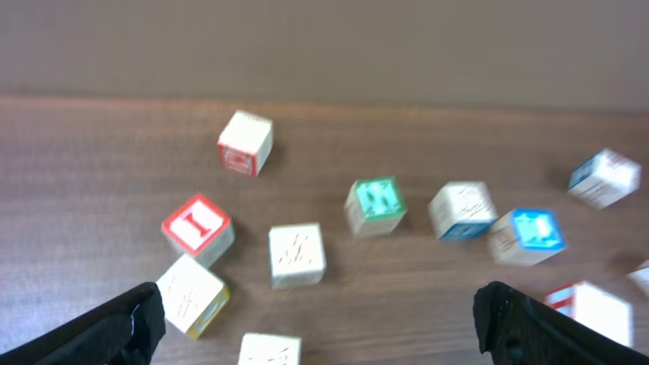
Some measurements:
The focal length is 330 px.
How far off is the pale cube at column 298, row 262 from the hand's fingertips?

About 4.0 in.

Looking at this frame, should the TCP go left to align with the top block at column 246, row 135?

yes

how much further does the gripper need to advance to be level with the top block at column 246, row 135

Roughly 6.4 in.

